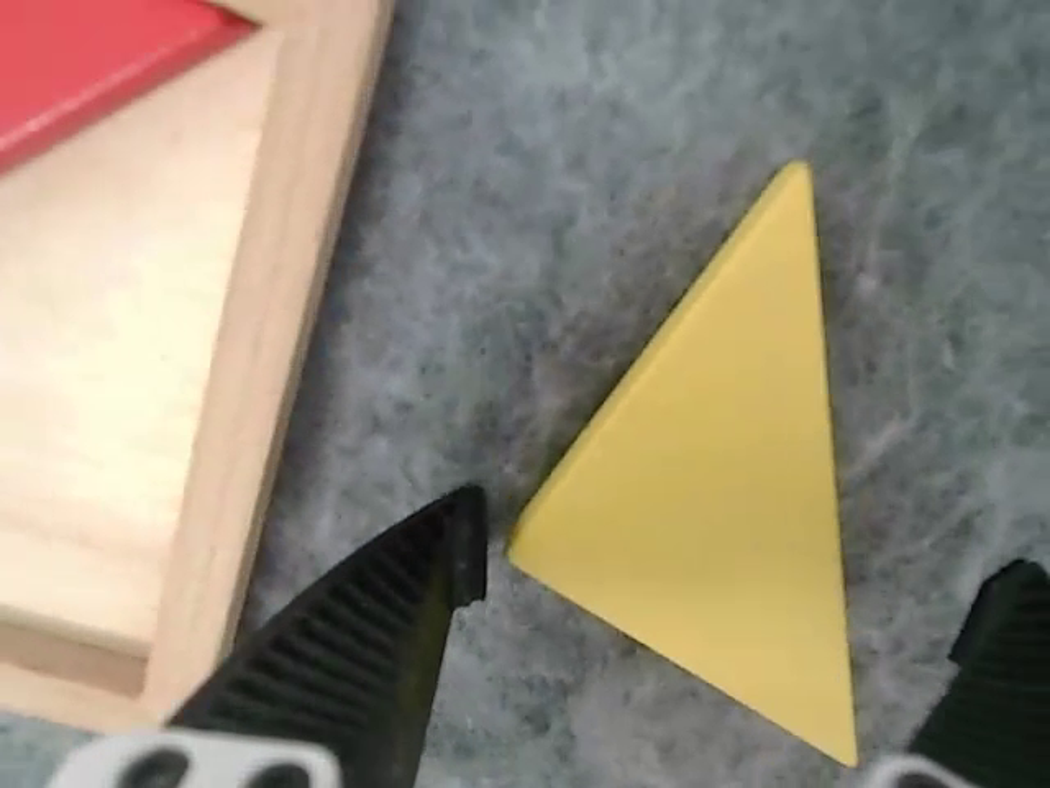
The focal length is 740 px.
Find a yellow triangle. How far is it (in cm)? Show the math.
Pixel: (683, 521)
Edge pixels: (544, 485), (832, 462)
Span in pixels = √((832 - 544)² + (485 - 462)²) = 289 px
Actual span ≈ 4.2 cm
Depth = focal length · actual span / span in pixels = 740 · 4.2 / 289 = 10.8 cm
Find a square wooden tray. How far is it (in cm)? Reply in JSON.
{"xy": [166, 238], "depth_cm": 10.4}
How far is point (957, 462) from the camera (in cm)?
11.6
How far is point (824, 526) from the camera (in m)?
0.11
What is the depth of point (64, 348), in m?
0.11
